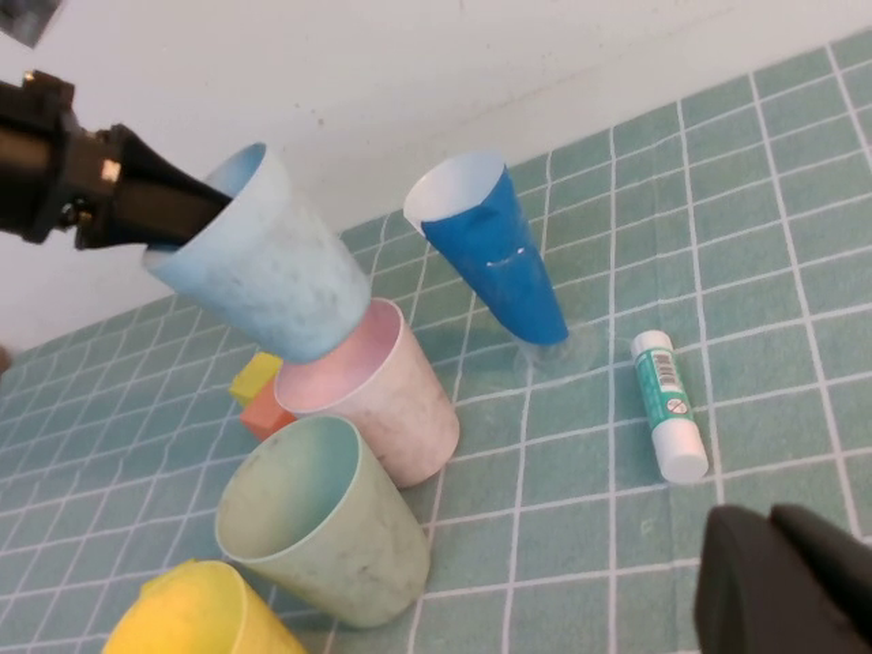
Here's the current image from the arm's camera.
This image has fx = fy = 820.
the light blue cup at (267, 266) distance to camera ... 0.354 metres.
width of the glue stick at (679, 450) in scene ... 0.019 metres.
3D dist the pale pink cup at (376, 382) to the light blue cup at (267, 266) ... 0.082 metres.
